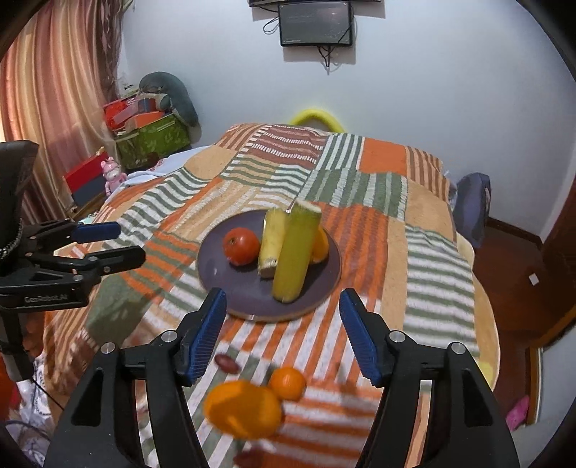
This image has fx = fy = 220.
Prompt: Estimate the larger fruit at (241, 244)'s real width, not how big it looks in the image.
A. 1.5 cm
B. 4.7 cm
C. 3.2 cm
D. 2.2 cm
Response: B

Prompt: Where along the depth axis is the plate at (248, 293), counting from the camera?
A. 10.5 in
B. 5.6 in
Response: A

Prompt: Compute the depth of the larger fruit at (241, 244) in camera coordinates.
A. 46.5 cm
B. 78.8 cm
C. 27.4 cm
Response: C

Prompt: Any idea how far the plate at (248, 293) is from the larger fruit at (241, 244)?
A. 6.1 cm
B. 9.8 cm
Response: A

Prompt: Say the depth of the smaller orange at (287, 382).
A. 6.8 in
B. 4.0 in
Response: A

